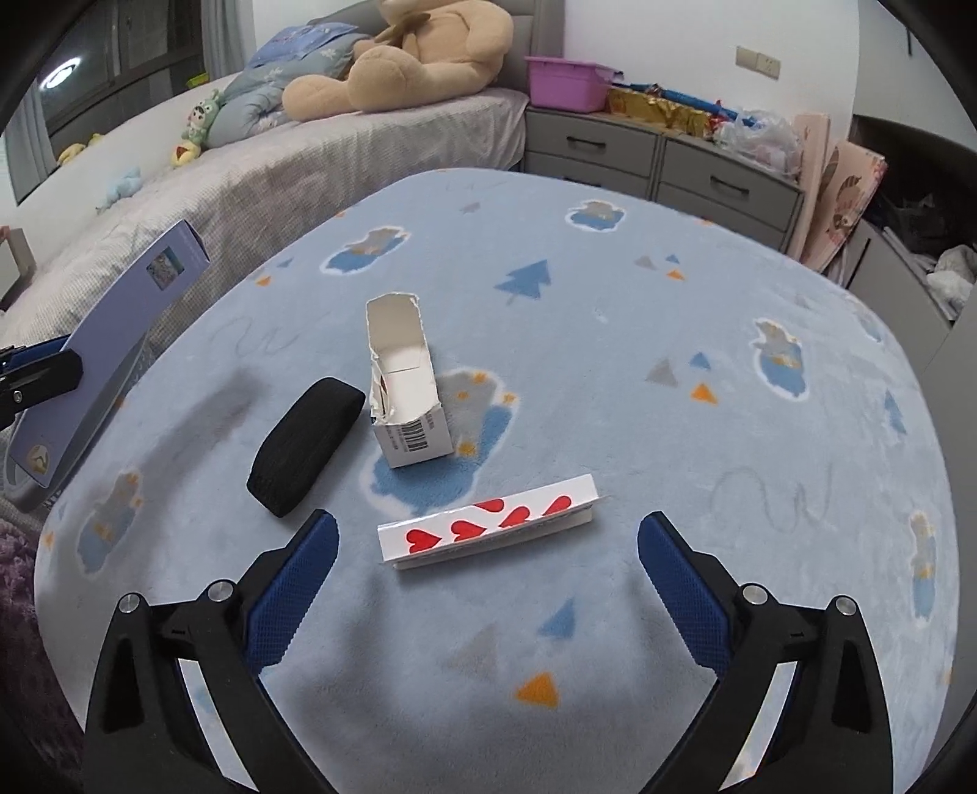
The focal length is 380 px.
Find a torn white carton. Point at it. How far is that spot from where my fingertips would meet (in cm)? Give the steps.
Where the fingertips would meet: pixel (492, 512), depth ≈ 12.9 cm
Torn white carton: pixel (408, 420), depth ≈ 13.6 cm
Ahead = object depth − fingertip depth = 13.6 − 12.9 = 0.7 cm
Right of the fingertips ≈ -3.1 cm
Down from the fingertips ≈ -3.2 cm
Distance = √(ahead² + right² + down²) = √(0.7² + (-3.1)² + (-3.2)²) = 4.5 cm
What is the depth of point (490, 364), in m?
0.203
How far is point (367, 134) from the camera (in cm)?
57.8
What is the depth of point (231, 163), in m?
0.447
